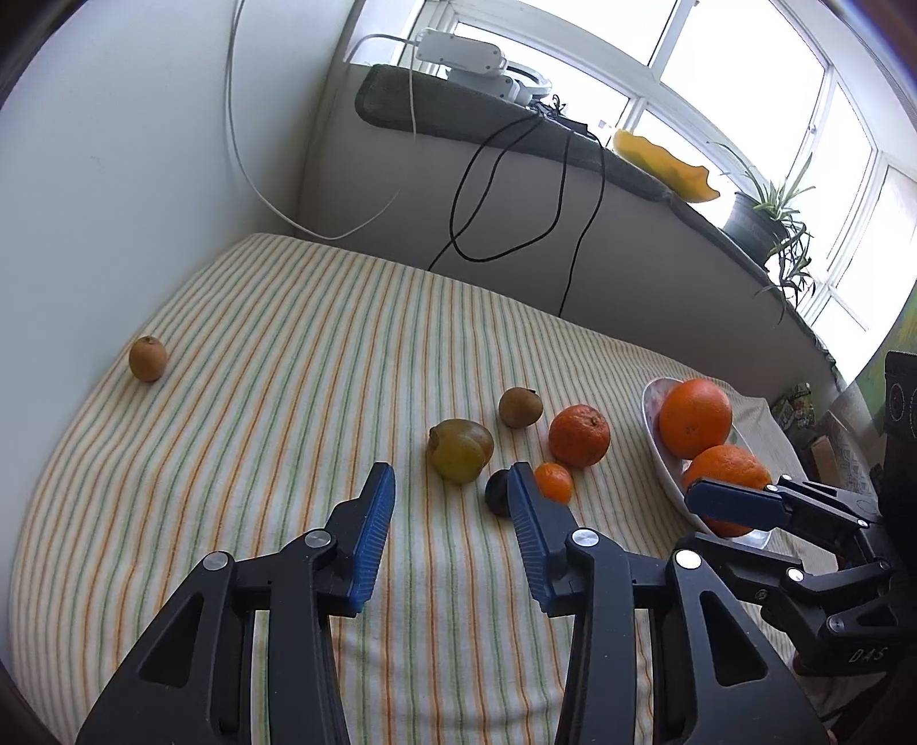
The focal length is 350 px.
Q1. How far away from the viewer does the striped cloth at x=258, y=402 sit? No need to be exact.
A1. About 17 cm

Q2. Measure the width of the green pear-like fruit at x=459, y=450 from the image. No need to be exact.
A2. About 3 cm

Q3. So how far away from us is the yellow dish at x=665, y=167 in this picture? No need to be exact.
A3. About 37 cm

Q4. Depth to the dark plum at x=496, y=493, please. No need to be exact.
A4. About 17 cm

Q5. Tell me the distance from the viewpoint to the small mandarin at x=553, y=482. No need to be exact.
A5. About 17 cm

